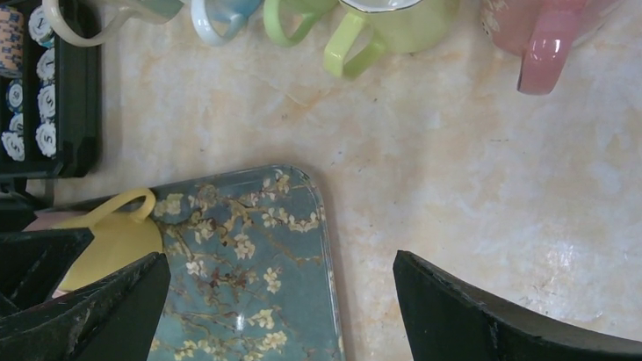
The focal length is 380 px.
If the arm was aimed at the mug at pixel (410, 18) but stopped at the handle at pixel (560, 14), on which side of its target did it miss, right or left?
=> right
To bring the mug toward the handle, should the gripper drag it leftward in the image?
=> no
